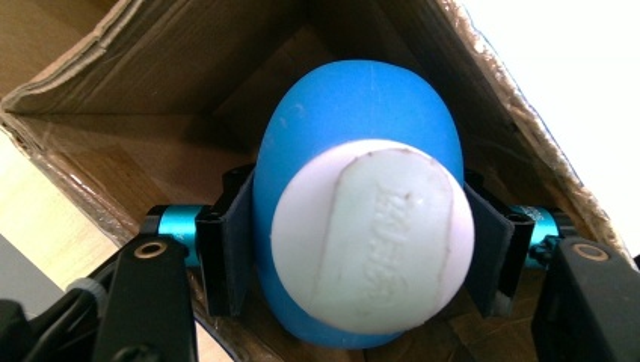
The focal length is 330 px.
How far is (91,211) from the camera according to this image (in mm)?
79

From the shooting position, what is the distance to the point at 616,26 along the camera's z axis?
22.7cm

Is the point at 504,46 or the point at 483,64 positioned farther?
the point at 504,46

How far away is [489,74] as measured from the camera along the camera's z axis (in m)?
0.07

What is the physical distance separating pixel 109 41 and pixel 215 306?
0.218 feet

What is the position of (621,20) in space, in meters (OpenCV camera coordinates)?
(0.208, -0.111, 0.226)

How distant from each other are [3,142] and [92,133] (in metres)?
0.23

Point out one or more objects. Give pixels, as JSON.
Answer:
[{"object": "white cap", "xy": [363, 227]}]

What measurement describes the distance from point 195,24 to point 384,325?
10.2cm

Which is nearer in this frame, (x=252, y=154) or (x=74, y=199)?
(x=74, y=199)

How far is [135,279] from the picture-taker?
0.200 ft

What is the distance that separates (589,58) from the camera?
0.755 ft

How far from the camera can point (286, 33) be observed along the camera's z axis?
21.0cm

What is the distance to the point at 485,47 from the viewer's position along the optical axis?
7.3 centimetres

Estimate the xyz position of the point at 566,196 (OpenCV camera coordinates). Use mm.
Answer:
(63, 4, 83)

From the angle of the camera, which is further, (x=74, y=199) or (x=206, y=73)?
(x=206, y=73)

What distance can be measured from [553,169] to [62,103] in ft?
0.41

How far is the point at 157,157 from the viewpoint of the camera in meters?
0.12
